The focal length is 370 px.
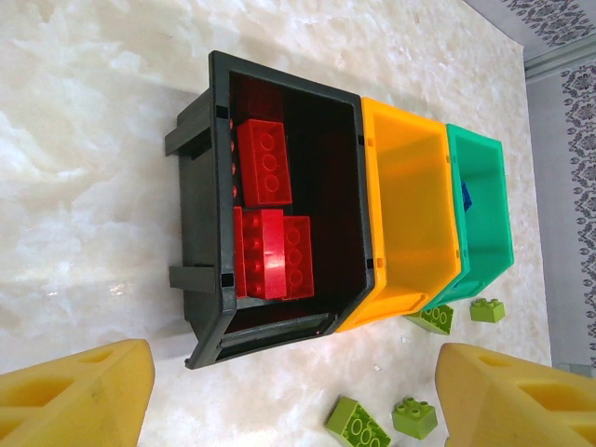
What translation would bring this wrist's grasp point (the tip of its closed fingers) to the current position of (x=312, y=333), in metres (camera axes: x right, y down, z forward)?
(0.014, 0.045, 0.176)

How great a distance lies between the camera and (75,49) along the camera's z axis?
227mm

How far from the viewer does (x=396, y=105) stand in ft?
1.417

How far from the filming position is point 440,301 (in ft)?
1.250

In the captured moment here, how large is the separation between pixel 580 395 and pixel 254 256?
209 mm

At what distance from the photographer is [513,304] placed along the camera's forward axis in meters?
0.580

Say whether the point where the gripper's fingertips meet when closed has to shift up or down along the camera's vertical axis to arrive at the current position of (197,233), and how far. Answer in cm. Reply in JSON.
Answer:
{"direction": "up", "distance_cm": 3.0}

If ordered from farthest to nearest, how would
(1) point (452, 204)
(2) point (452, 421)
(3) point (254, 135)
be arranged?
(1) point (452, 204) > (3) point (254, 135) > (2) point (452, 421)

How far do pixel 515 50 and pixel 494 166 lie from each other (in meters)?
0.430

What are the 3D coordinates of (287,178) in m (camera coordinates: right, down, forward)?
(-0.004, -0.038, 0.286)

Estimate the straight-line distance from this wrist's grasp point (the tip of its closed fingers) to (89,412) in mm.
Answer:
47

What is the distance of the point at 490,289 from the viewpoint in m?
0.537

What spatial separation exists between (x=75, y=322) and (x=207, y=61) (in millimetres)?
206

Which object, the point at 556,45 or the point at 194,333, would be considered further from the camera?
the point at 556,45

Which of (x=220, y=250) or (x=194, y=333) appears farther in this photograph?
(x=194, y=333)

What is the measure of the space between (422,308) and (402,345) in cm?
5.9

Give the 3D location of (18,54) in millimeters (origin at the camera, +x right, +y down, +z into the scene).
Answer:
(-157, -99, 208)

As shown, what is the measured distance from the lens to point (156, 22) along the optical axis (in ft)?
0.854

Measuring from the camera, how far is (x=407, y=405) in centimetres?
38.2

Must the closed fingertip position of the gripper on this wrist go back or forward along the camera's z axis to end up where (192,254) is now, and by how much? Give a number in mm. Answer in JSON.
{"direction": "forward", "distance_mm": 144}

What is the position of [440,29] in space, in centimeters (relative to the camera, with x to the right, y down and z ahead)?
(21.2, -28.1, 51.6)

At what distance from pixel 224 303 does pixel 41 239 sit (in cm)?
11.5

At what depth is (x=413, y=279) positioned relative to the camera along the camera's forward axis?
1.189 feet

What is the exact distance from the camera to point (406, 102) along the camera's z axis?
445 mm

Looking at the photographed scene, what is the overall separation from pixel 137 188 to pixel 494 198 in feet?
1.233

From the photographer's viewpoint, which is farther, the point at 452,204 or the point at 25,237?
the point at 452,204

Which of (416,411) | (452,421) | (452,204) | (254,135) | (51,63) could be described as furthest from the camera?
(416,411)
